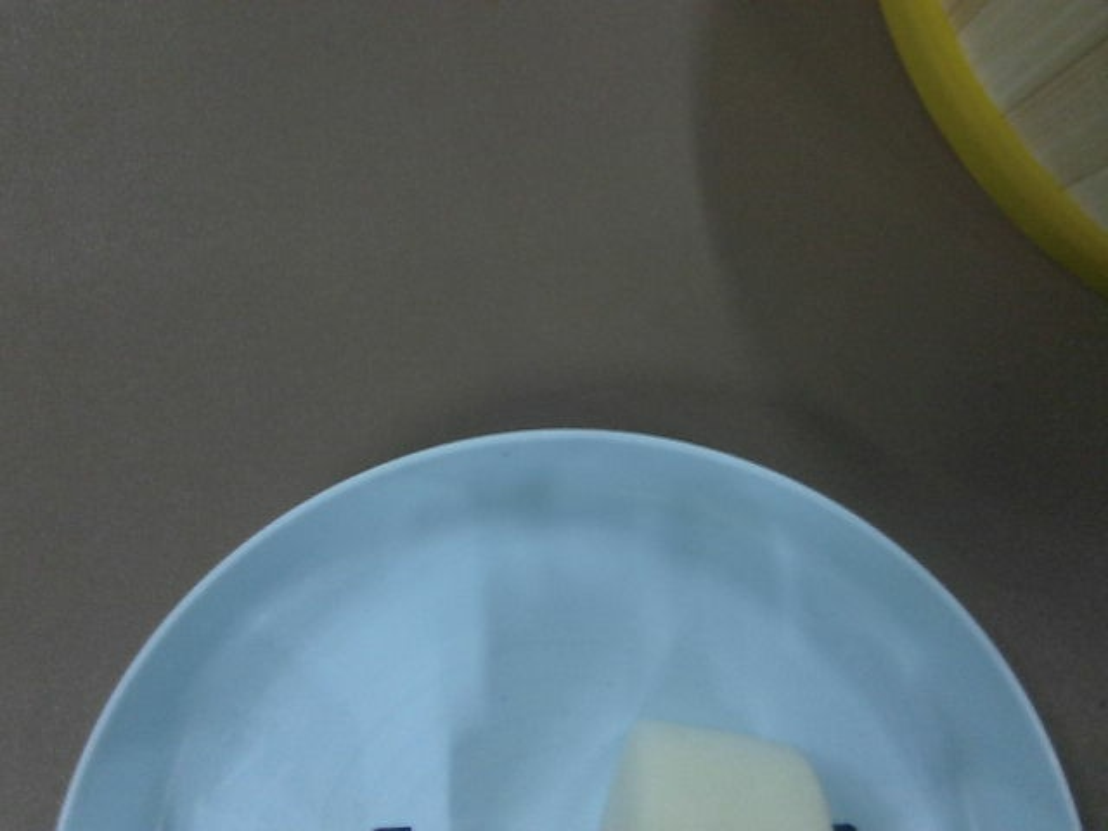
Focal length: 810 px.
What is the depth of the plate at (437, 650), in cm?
14.6
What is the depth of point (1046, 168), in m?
0.153
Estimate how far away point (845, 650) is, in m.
0.159
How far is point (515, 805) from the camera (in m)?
0.159
